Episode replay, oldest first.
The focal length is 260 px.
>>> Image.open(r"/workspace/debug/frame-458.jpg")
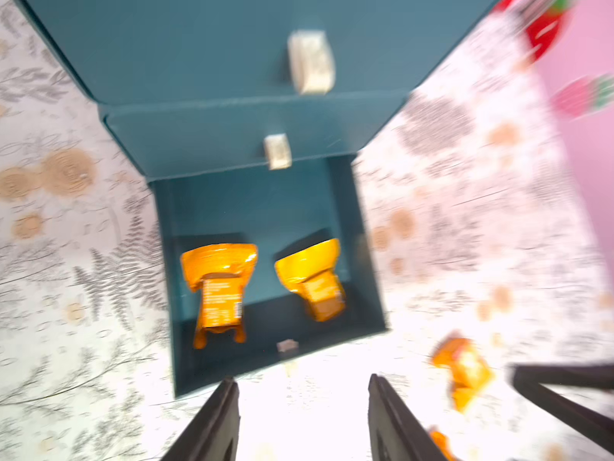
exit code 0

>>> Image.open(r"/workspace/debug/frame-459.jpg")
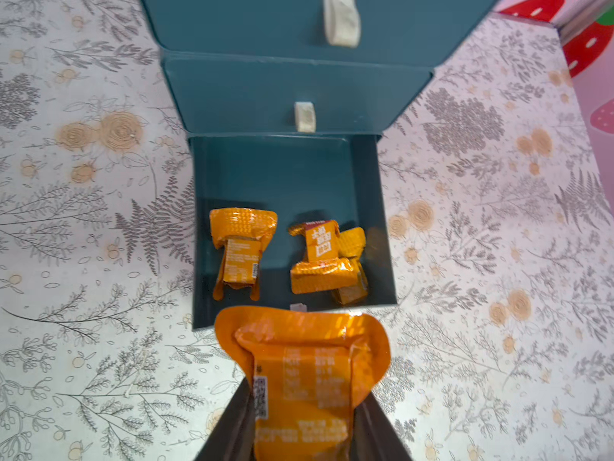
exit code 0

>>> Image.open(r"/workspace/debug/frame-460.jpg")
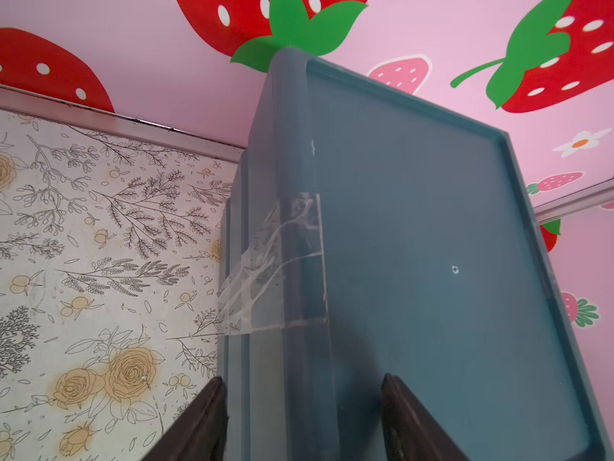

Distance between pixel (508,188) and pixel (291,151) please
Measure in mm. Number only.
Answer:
167
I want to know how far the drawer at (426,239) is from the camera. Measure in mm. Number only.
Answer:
137
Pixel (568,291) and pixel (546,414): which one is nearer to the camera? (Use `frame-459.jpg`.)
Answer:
pixel (546,414)
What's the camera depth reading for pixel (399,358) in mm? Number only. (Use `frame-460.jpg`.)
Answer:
107
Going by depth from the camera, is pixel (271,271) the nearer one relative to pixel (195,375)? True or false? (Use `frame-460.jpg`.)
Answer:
True.
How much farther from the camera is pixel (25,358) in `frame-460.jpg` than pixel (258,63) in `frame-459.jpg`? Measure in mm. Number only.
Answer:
52
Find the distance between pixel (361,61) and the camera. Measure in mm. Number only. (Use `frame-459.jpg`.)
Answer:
165
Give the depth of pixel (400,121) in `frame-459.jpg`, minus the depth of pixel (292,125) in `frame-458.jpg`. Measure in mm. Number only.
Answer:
190
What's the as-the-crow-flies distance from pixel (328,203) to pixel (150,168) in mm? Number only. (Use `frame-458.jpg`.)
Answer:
185
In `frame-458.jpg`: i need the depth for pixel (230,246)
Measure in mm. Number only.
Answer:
245
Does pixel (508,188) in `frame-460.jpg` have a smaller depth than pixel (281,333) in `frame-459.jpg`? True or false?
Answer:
False.
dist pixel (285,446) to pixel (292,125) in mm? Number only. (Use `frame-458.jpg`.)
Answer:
270
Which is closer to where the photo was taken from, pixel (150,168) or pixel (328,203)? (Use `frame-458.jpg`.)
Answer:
pixel (150,168)
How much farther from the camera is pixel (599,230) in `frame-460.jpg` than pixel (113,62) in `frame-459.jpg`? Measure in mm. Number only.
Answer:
242
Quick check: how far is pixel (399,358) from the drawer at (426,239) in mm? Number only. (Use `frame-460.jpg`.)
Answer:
60
